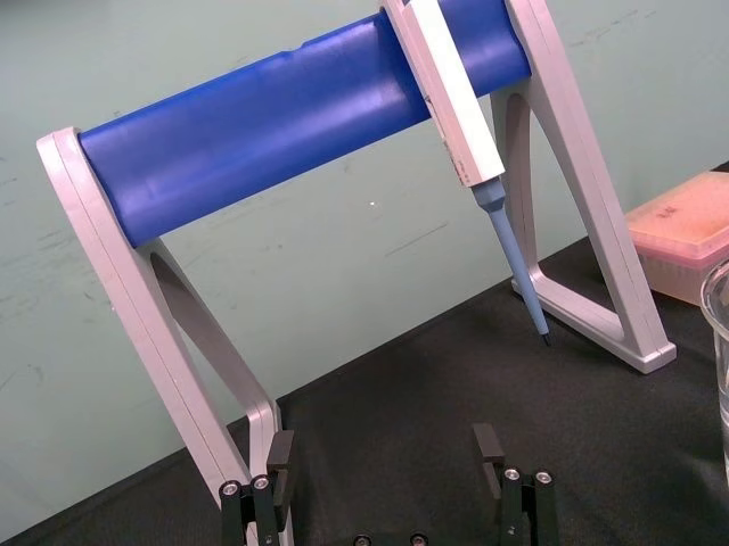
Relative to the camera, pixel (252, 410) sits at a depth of 0.373 metres.
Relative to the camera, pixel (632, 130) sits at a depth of 0.778 metres.
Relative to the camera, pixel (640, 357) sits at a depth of 0.277 metres.
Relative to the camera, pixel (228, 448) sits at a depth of 0.272 metres.
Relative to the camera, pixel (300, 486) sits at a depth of 0.315 metres.
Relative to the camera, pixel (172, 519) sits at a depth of 0.327 metres.
